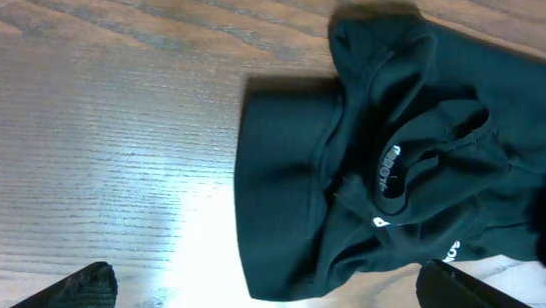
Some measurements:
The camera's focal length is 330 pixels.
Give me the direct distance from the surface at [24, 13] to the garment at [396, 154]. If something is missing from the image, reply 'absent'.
Around 26.4 centimeters, point to point.
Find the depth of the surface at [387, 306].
Around 33.5 centimeters.
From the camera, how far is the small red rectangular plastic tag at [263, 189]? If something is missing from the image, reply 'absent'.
absent
